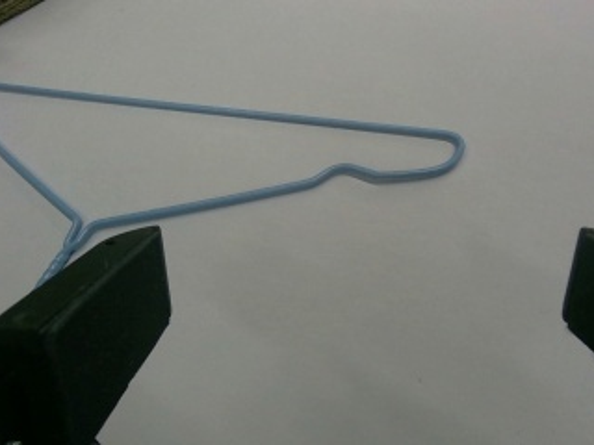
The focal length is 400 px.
**which of the point at 565,394 and the point at 361,127 does the camera see from farther away**
The point at 361,127.

**Which has more distance from the camera: the point at 368,421 or the point at 160,151?**
The point at 160,151.

**What's the distance to the point at 431,177 from the camera position?**
About 22.1 centimetres.

**From the camera's point of view, which is nearer: the point at 589,197 or the point at 446,343?**
The point at 446,343.

**What is the distance between the point at 431,177 and the point at 368,421, measured point to point?**
About 13.1 centimetres.

